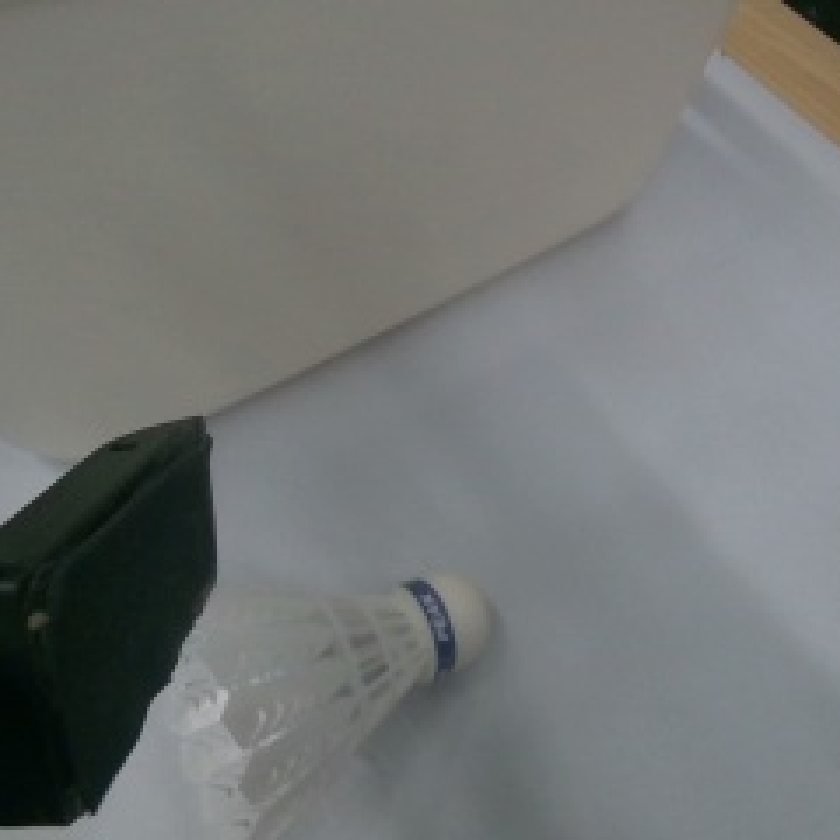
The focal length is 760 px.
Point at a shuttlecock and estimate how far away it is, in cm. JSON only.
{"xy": [330, 684], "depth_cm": 16.1}
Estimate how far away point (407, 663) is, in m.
0.182
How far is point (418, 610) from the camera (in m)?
0.188
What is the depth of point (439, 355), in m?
0.256
